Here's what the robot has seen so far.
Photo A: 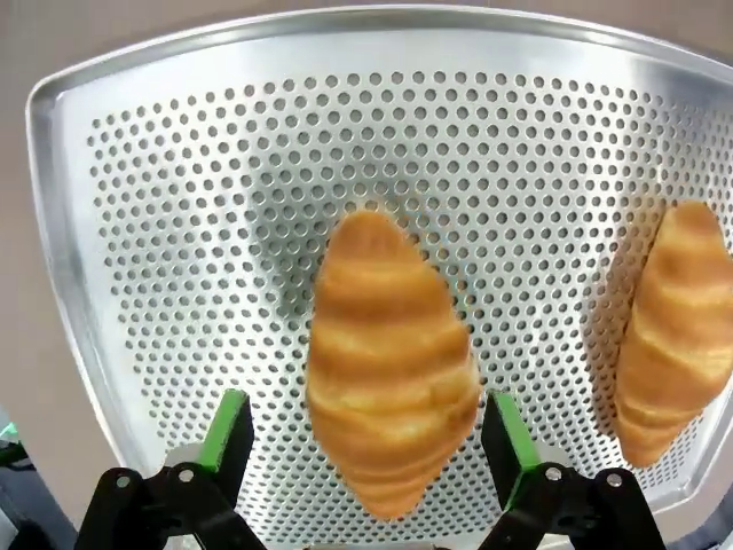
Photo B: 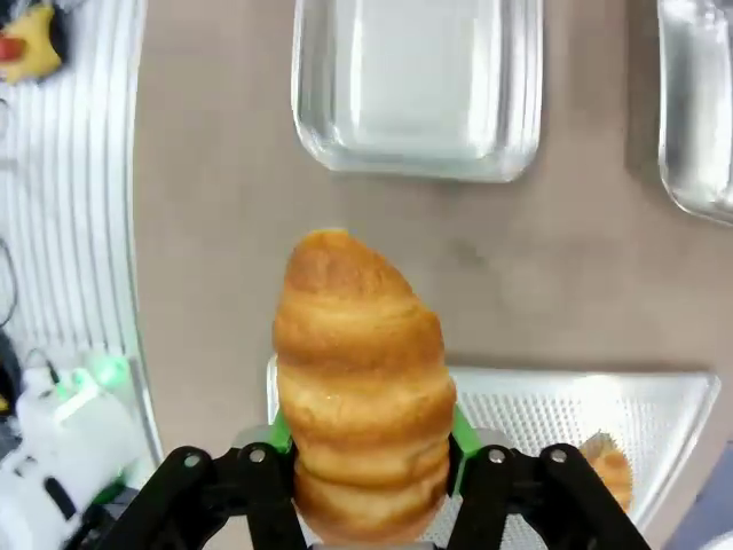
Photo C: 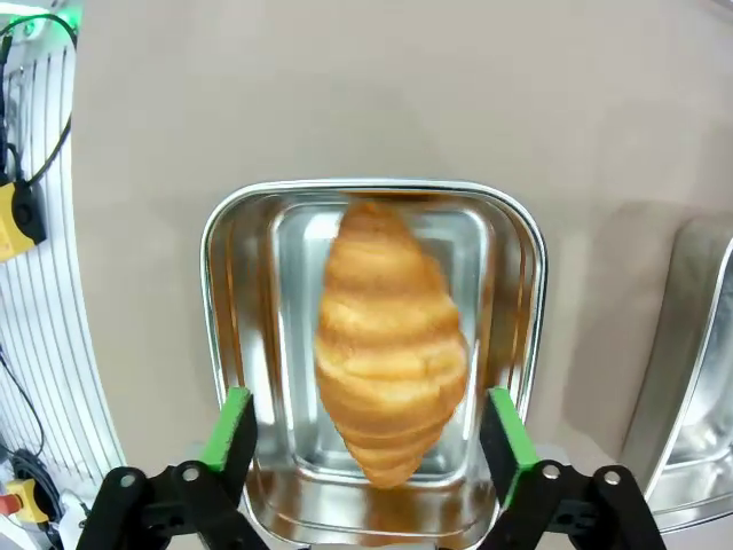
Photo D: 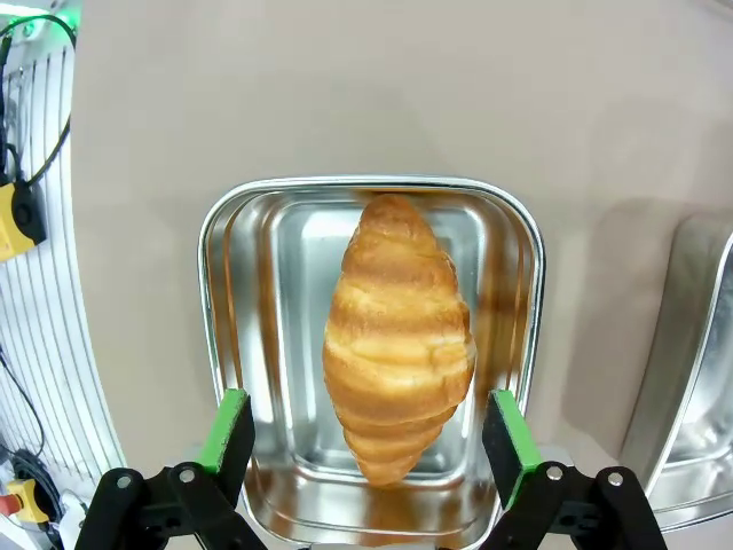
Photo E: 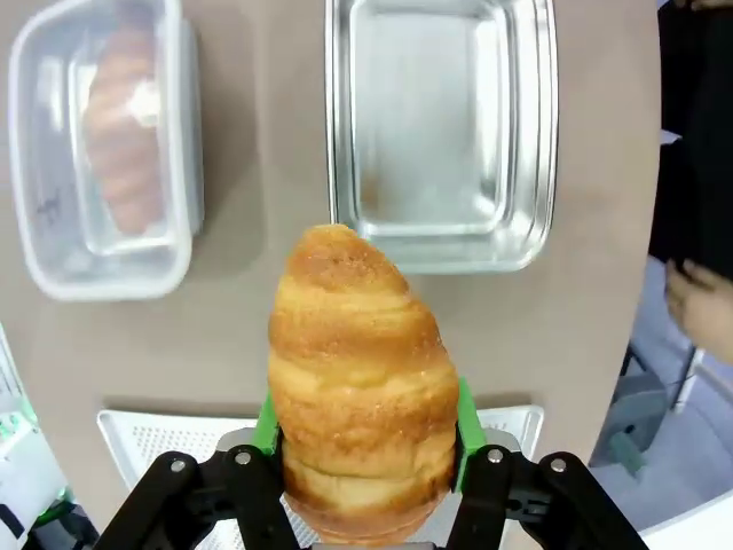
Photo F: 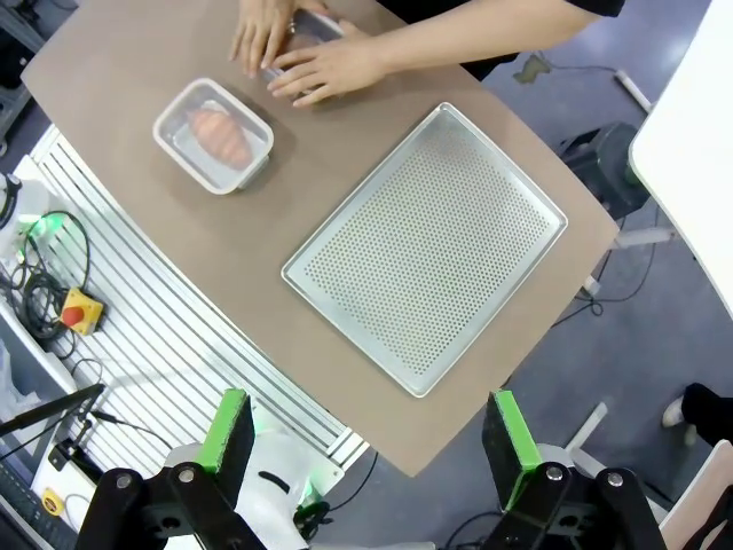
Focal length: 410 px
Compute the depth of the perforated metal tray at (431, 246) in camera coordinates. 66.4 centimeters
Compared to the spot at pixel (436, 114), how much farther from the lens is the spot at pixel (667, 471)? 96.7 centimeters
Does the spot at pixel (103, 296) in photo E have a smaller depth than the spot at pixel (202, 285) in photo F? yes
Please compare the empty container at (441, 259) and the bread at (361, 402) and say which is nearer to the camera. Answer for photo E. the bread
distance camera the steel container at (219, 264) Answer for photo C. 15.3 centimeters
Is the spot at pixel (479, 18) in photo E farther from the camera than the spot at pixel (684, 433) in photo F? no
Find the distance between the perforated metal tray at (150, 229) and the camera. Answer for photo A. 16.0 centimeters
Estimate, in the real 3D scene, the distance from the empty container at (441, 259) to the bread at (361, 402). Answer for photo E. 15.3 centimeters
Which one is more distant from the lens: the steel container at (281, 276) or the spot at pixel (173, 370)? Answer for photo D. the spot at pixel (173, 370)
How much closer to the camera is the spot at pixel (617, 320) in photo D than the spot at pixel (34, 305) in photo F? 55.0 centimeters
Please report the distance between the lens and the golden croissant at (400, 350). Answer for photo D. 15.8 centimeters
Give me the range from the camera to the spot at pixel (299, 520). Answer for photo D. 20.0 centimeters
